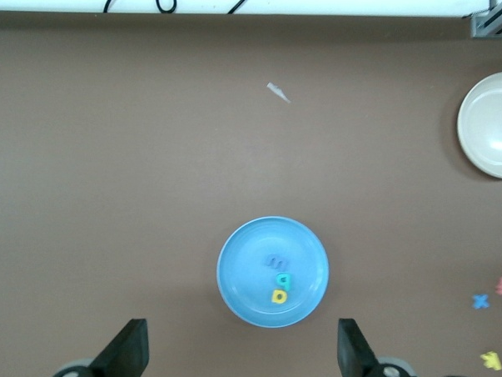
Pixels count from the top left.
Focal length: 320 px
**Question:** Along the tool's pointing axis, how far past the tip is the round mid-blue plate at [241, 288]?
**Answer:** 41.4 centimetres

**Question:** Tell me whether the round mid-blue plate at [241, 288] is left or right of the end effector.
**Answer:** left

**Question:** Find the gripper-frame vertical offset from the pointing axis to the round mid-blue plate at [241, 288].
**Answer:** down by 12.8 centimetres

